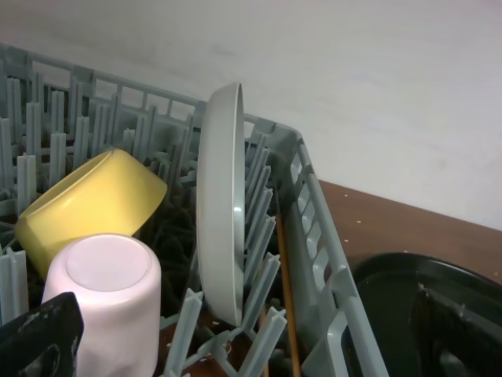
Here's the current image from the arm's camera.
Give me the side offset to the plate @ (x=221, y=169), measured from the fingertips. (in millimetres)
16 mm to the left
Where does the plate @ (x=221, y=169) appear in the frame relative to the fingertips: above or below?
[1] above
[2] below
1
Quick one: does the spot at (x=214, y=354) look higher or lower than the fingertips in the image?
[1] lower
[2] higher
1
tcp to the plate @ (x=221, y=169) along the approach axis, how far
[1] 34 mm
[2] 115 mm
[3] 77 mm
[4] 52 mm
2
